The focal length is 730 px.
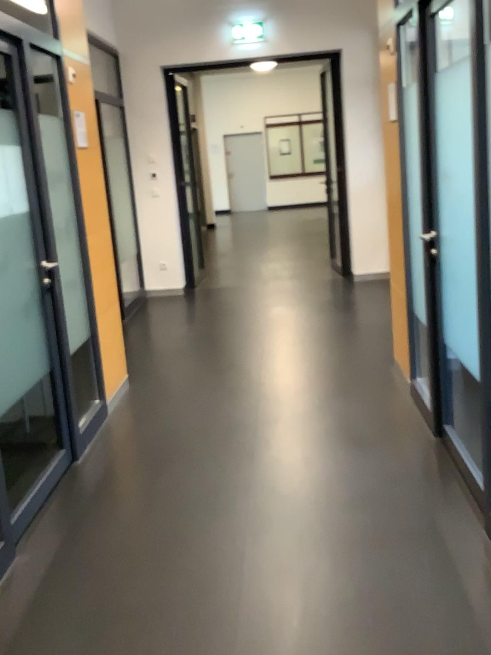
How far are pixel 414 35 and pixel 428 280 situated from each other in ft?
3.80

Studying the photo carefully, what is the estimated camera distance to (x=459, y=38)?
275 centimetres

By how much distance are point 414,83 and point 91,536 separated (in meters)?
2.43

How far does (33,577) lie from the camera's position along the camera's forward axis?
2.73 m

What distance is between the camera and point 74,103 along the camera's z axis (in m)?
4.05

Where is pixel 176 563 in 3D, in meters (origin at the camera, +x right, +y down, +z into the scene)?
(-0.25, 0.86, 2.74)

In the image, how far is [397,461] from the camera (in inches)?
135

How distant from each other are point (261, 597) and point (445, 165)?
6.50 feet

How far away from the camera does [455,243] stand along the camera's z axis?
2.94 m

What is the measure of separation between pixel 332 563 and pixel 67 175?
253cm

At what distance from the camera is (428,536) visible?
2.77 m

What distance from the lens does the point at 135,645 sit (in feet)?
7.58

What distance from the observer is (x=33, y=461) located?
3.41 m

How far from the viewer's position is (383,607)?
239 centimetres

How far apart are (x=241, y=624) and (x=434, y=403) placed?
183 cm

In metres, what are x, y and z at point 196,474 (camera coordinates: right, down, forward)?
(-0.23, 0.69, 3.47)

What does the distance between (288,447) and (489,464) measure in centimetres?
114

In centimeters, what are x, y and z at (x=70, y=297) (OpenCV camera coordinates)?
(-96, -16, 403)
